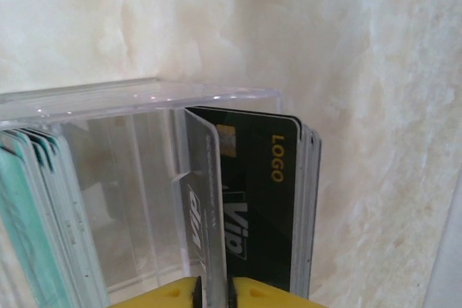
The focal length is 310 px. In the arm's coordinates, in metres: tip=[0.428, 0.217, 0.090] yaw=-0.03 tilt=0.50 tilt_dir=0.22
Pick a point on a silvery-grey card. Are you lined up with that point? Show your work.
Silvery-grey card: at (208, 213)
Going straight down, the gripper lands at: (143, 202)
Offset right in the picture: about 0.009 m
Offset up in the picture: about 0.015 m (measured in the arm's xy plane; from this camera angle, the point appears below the landing spot)
Picture right, in the arm's axes = (cos(yaw), sin(yaw)) = (cos(-0.03), sin(-0.03)) = (1.000, -0.030)
Picture up, in the arm's axes = (-sin(yaw), cos(yaw)) = (0.030, 1.000)
Move = offset right * picture right + offset up * picture up = 0.009 * (1.000, -0.030) + 0.015 * (0.030, 1.000) = (0.009, 0.015) m
Goal = tip + move = (0.428, 0.217) + (0.009, 0.015) = (0.437, 0.232) m
Distance to move = sqrt(0.009^2 + 0.015^2) = 0.017 m
Lined up (within 0.02 m)? 0.017 < 0.02, so yes
